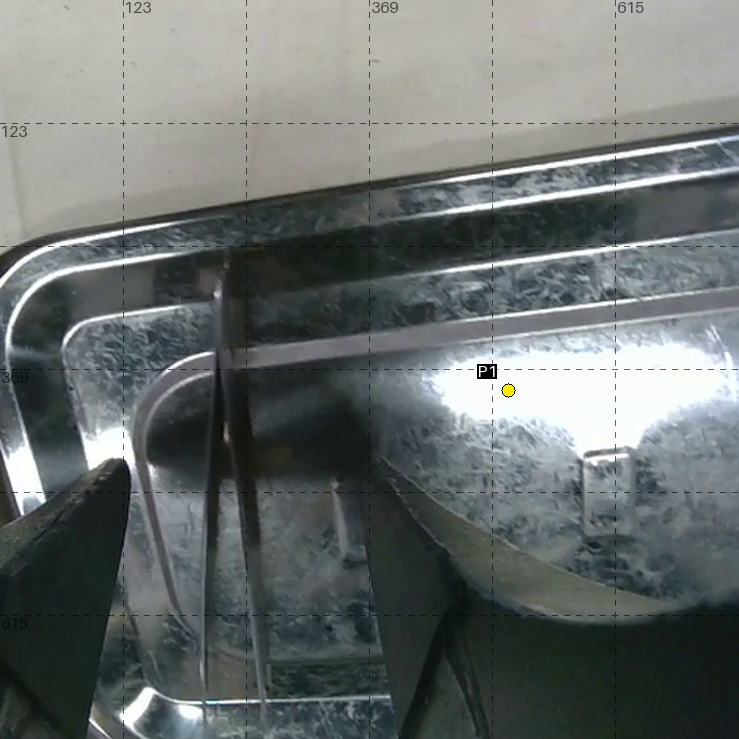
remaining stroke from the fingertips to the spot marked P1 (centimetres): 1.0
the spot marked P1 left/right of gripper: right
